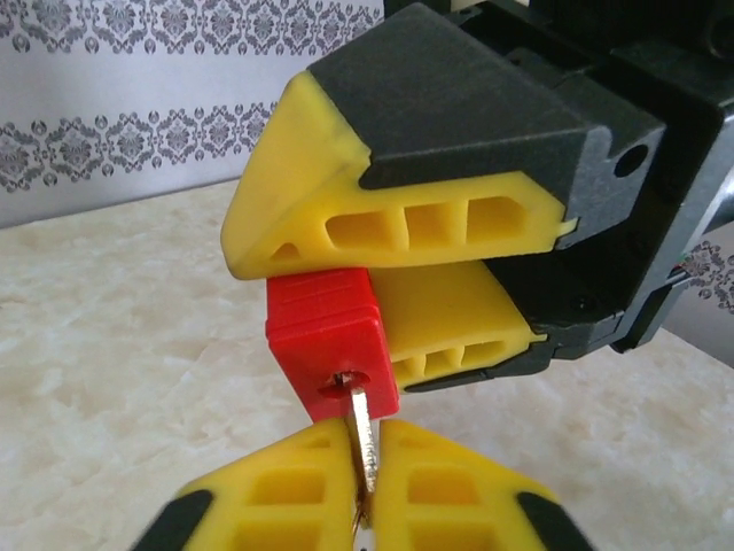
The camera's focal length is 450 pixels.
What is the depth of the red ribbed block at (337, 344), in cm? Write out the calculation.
Physical span ~ 2.0 cm
Edges: (276, 358), (383, 335)
Span in the image = sqrt((383 - 276)**2 + (358 - 335)**2) = 109 px
Distance from the camera = focal length * physical span / span in the image = 450 * 2.0 / 109 = 8.3 cm
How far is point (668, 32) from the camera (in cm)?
7.4
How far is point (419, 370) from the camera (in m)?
0.117
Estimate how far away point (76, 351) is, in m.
0.365
